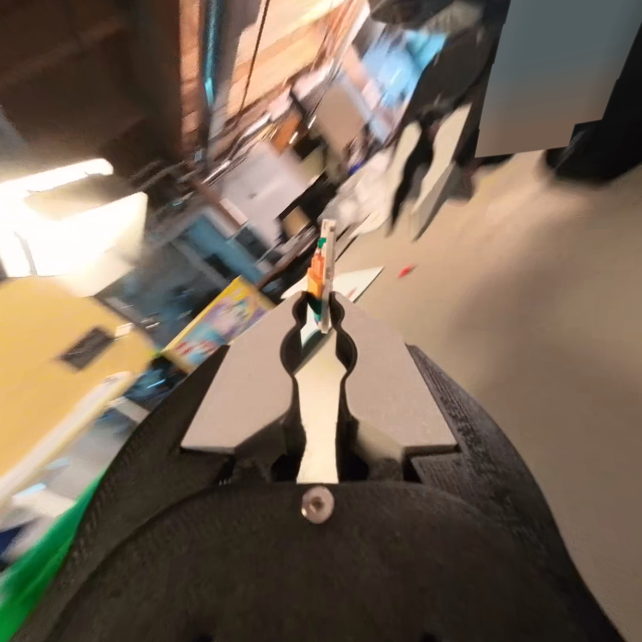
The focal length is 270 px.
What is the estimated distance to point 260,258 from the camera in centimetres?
233.9

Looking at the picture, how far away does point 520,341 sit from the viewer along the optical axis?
0.551 ft

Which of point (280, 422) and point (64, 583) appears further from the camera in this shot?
point (280, 422)

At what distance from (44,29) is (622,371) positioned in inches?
155.57

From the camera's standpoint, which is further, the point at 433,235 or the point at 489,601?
the point at 433,235

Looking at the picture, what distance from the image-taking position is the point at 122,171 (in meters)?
4.148

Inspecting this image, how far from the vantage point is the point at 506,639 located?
0.037 m

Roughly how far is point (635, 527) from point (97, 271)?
0.921 metres

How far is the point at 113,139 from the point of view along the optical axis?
343.8 cm

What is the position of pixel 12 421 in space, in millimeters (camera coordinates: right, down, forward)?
(-411, 134, 359)

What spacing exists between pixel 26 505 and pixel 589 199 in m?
0.738

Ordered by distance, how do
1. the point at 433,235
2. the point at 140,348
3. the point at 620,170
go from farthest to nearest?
the point at 140,348 → the point at 433,235 → the point at 620,170

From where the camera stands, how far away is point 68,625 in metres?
0.038

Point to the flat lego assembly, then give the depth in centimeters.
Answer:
(323, 278), 12.6 centimeters

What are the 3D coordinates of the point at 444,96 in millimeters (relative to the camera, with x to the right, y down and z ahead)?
(102, -187, 223)

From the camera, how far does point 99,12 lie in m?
2.346

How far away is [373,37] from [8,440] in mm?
7189

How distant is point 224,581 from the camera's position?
0.041 m
